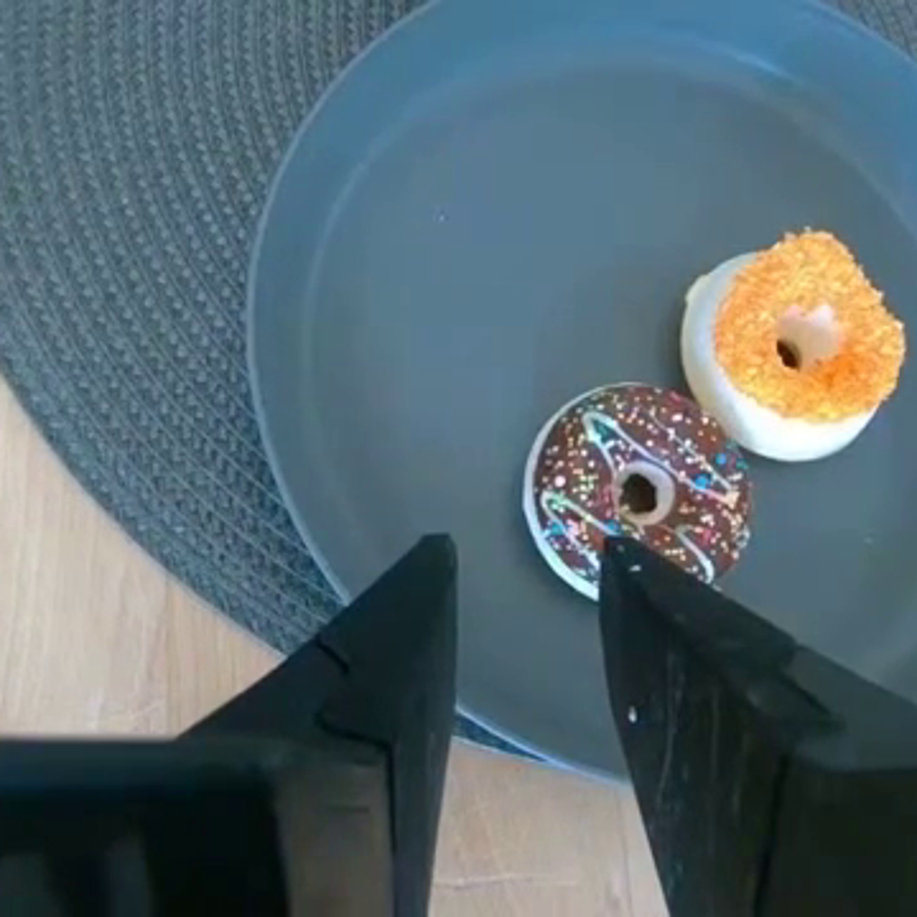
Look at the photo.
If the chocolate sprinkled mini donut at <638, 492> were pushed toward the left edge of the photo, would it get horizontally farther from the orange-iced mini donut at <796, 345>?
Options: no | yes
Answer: yes
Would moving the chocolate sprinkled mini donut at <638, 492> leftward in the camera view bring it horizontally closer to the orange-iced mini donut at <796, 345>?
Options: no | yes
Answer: no
